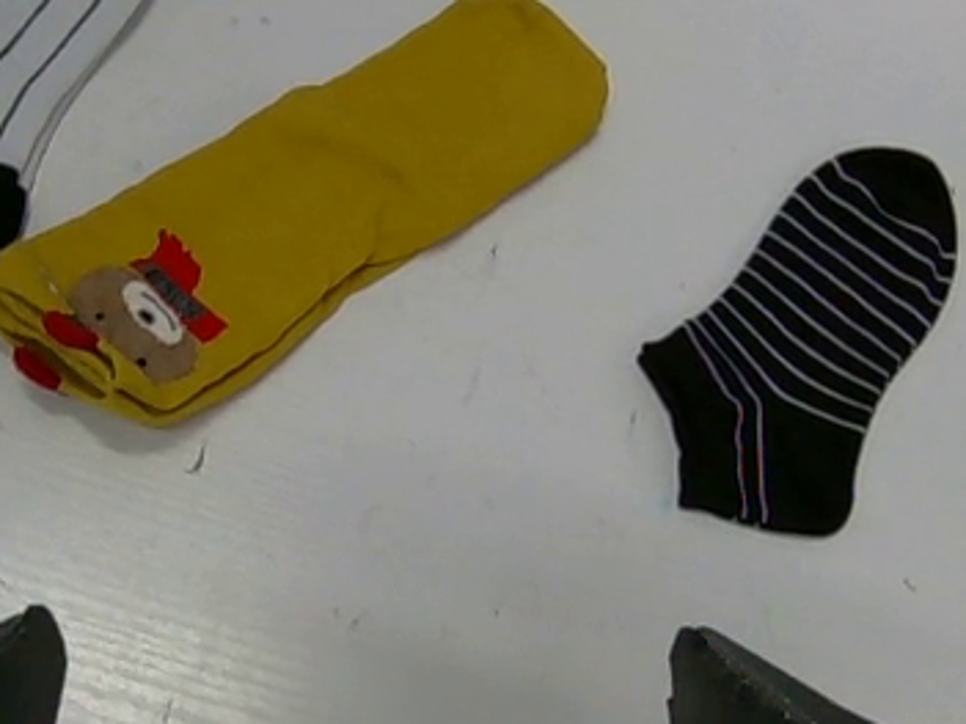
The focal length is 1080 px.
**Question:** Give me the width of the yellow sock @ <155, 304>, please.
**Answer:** 7.9 cm.

